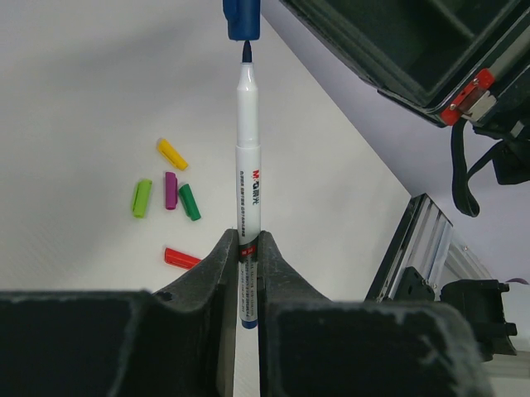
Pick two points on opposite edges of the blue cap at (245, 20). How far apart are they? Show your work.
Actual size ≈ 1.1 cm
Endpoints: (227, 20), (259, 20)
Apparent size = 259 - 227 = 32 px
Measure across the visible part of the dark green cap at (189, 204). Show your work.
Actual size ≈ 4.2 cm
Endpoints: (182, 185), (195, 220)
Apparent size = √((195 - 182)² + (220 - 185)²) = 37 px
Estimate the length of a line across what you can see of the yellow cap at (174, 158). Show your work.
Actual size ≈ 4.1 cm
Endpoints: (159, 142), (184, 168)
Apparent size = √((184 - 159)² + (168 - 142)²) = 36 px
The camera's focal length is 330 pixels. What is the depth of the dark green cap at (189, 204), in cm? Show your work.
Depth = focal length · actual size / apparent size = 330 · 4.2 / 37 = 37.5 cm
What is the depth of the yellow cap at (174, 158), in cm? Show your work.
Depth = focal length · actual size / apparent size = 330 · 4.1 / 36 = 37.6 cm
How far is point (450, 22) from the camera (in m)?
0.10
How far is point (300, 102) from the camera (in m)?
0.55
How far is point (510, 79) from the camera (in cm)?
10.7
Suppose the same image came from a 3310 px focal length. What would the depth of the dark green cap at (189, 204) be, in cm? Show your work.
Depth = focal length · actual size / apparent size = 3310 · 4.2 / 37 = 375.7 cm
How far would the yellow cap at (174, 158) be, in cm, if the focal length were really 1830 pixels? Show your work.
Depth = focal length · actual size / apparent size = 1830 · 4.1 / 36 = 208.4 cm
